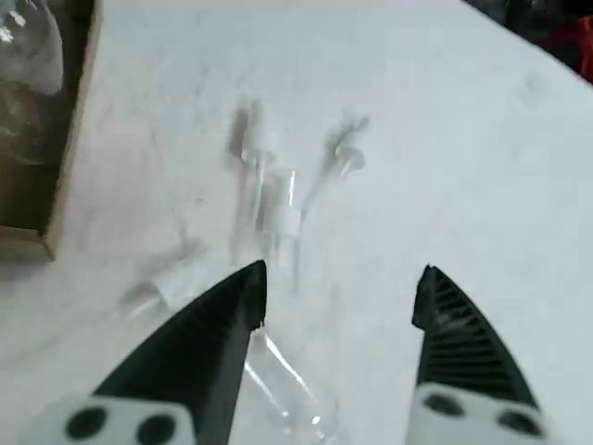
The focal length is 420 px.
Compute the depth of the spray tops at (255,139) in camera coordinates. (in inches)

12.1 inches

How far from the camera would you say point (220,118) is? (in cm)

30.1 centimeters

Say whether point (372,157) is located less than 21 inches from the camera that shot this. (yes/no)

yes

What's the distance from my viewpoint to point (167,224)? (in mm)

262 millimeters

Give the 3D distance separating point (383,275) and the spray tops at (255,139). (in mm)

140 millimeters

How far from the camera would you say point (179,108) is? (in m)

0.290 meters

